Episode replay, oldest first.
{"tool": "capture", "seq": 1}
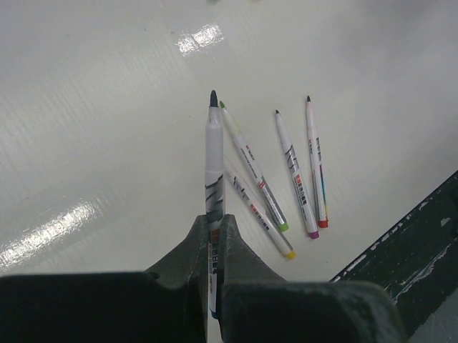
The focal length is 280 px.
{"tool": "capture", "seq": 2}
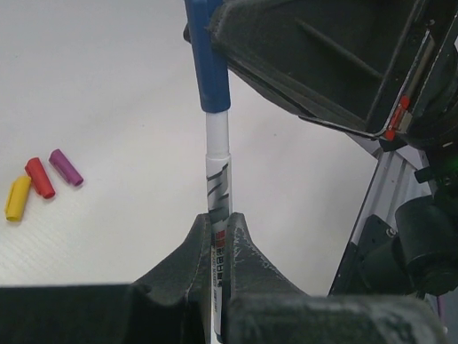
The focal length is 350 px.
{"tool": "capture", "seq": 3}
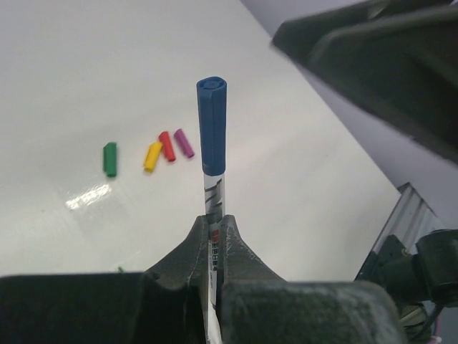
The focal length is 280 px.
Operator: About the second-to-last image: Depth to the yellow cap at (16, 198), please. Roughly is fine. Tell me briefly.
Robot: Somewhere near 308mm.
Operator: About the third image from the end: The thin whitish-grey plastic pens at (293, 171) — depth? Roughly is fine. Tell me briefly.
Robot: The depth is 272mm.
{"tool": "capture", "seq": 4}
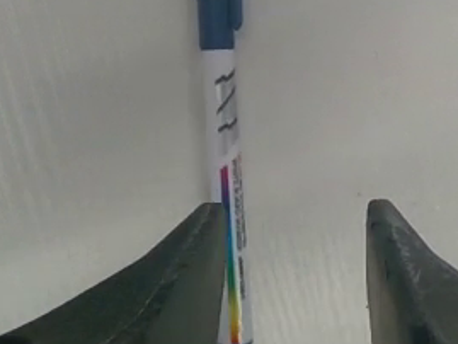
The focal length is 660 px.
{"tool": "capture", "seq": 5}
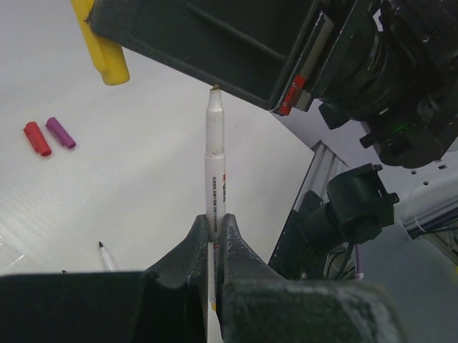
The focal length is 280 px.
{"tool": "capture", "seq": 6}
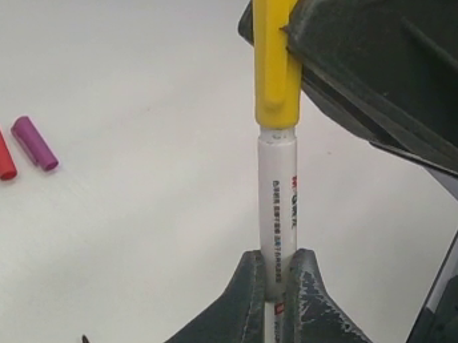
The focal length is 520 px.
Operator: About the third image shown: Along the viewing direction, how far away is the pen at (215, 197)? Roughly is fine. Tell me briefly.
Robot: Maybe 132mm.
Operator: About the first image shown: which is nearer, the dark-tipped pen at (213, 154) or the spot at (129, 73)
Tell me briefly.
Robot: The dark-tipped pen at (213, 154) is in front.
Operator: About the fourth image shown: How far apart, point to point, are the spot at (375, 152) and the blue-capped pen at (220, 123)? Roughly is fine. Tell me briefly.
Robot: Roughly 59mm in a straight line.
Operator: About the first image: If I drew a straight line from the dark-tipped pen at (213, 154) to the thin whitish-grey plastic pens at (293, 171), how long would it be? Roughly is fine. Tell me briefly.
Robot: ~163mm
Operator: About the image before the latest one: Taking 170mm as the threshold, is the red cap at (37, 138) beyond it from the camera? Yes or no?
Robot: Yes
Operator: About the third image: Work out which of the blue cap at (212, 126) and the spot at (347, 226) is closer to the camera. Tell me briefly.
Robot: It looks like the blue cap at (212, 126) is nearer.
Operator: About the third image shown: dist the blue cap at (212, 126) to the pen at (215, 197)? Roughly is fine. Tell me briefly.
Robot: Around 36mm.
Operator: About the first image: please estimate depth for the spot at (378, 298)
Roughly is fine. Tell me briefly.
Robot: About 34mm from the camera.
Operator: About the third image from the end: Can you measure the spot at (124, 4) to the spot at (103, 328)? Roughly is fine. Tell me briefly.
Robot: It comes to 136mm.
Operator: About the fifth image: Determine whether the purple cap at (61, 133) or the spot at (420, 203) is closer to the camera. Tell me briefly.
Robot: It's the purple cap at (61, 133).
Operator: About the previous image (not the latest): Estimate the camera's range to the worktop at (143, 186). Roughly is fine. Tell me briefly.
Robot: I'd estimate 347mm.
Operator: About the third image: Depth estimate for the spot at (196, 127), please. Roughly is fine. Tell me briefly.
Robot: Roughly 409mm.
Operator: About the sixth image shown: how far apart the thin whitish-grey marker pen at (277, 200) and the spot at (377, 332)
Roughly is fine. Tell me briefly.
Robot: The distance is about 338mm.
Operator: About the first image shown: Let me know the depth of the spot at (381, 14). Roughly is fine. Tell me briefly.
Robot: About 325mm.
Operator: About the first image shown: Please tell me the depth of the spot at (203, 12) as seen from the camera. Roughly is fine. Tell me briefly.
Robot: Its depth is about 257mm.
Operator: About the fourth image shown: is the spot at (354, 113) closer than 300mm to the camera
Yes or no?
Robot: Yes
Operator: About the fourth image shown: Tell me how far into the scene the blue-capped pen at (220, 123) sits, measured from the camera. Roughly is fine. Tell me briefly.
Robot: Roughly 210mm from the viewpoint.
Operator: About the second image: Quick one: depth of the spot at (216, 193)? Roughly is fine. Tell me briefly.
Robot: About 133mm.
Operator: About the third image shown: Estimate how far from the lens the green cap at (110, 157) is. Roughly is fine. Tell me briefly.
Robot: Maybe 312mm.
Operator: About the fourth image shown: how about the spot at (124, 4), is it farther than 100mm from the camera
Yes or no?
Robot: Yes
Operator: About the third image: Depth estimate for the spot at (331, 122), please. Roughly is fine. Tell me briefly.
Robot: Roughly 613mm.
